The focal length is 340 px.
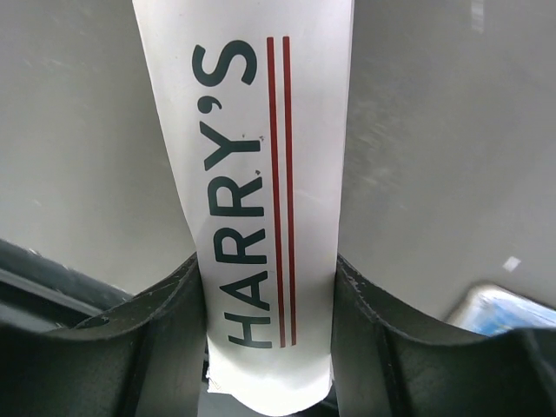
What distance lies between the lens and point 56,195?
0.152 meters

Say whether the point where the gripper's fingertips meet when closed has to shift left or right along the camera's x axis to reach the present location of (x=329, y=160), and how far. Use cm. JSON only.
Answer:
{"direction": "right", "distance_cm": 1.8}

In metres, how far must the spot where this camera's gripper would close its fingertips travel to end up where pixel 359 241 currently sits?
0.047

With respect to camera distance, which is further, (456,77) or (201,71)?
(456,77)

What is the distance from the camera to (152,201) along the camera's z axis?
0.154m

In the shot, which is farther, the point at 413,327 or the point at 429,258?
the point at 429,258

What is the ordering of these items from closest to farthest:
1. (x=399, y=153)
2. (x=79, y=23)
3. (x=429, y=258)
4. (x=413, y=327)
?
(x=413, y=327)
(x=79, y=23)
(x=399, y=153)
(x=429, y=258)

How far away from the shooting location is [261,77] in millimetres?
85

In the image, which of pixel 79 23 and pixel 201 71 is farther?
pixel 79 23

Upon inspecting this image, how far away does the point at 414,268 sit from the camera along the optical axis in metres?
0.173

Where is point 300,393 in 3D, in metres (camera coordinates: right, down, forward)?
(0.008, 0.066, 0.122)

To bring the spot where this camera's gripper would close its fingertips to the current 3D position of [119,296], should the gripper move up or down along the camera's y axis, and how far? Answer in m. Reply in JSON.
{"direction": "down", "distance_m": 0.027}

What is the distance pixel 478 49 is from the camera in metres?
0.129

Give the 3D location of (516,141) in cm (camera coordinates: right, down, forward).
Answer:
(10.3, -3.0, 14.5)

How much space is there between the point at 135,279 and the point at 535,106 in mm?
198

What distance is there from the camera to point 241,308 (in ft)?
0.362

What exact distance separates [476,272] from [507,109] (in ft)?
0.271

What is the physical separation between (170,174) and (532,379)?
0.460 ft

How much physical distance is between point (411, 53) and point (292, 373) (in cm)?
12.7

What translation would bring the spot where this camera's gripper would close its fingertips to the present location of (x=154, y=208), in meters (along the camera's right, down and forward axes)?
(-0.053, -0.022, 0.007)

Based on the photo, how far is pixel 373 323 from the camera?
0.075 meters

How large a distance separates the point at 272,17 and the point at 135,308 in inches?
3.04

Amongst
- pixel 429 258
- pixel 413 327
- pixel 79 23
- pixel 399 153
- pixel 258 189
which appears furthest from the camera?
pixel 429 258

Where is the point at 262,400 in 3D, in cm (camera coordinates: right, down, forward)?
(-0.6, 7.1, 12.7)

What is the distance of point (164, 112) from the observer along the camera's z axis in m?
0.093

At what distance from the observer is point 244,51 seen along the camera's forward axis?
0.083m
